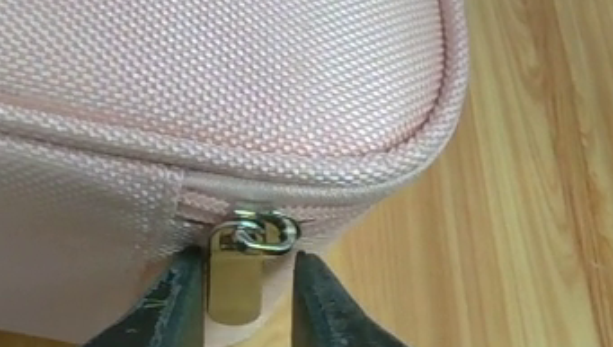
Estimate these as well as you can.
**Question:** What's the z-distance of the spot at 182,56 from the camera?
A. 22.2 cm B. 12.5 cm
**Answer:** B

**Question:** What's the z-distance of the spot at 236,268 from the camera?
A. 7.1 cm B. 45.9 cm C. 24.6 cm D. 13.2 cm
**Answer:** D

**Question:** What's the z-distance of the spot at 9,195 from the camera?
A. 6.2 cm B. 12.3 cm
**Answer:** B

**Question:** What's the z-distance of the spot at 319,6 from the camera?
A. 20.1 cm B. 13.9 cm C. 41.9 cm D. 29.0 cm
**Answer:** B

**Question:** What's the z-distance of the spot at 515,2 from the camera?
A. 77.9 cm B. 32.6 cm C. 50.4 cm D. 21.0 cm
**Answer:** B

